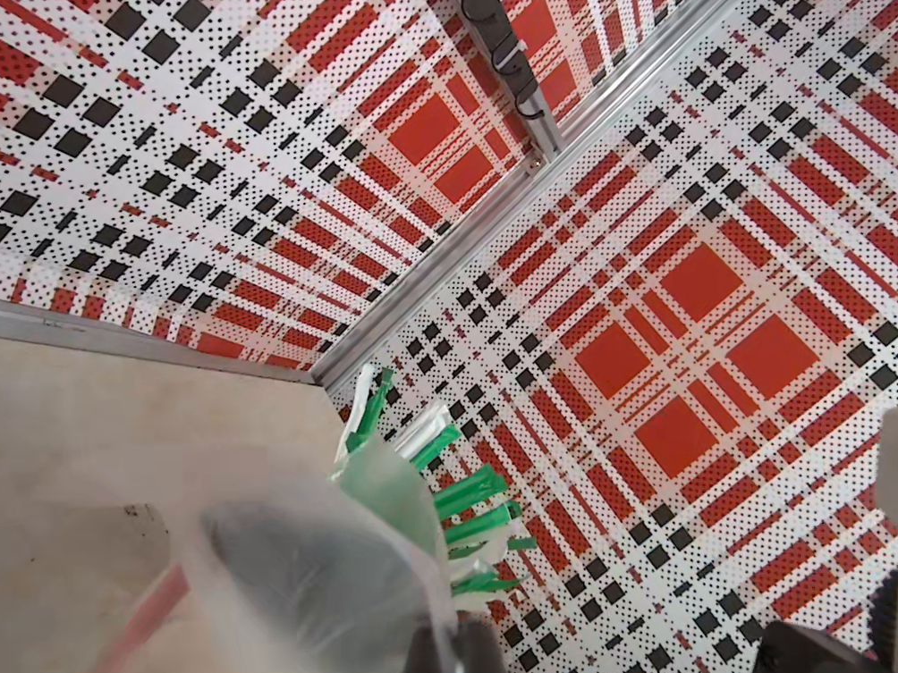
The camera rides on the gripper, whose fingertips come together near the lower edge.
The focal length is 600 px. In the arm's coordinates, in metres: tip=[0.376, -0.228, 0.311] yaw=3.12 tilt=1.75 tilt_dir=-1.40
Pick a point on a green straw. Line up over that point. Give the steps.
Green straw: at (449, 435)
Where the gripper would land: below the image
Offset right in the image ≈ 0.089 m
Offset up in the image ≈ 0.384 m
Image right, in the arm's axes = (cos(yaw), sin(yaw)) = (cos(3.12), sin(3.12)) = (-1.000, 0.022)
Image up, in the arm's axes = (-sin(yaw), cos(yaw)) = (-0.022, -1.000)
Move = offset right × image right + offset up × image up = 0.089 × (-1.000, 0.022) + 0.384 × (-0.022, -1.000) = (-0.097, -0.382) m
Target = tip + move = (0.376, -0.228) + (-0.097, -0.382) = (0.279, -0.610) m
Distance to move = √((-0.097)² + (-0.382)²) = 0.394 m
Already lined up (within 0.02 m)? 0.394 ≥ 0.02, so no
